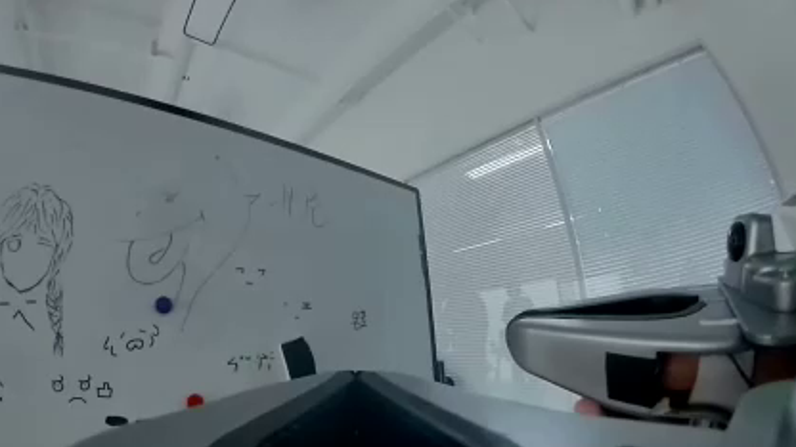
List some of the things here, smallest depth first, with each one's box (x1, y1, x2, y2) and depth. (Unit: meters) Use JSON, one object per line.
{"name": "whiteboard eraser", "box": [281, 338, 316, 378], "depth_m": 0.562}
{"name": "white window blind", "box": [413, 124, 580, 405], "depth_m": 1.785}

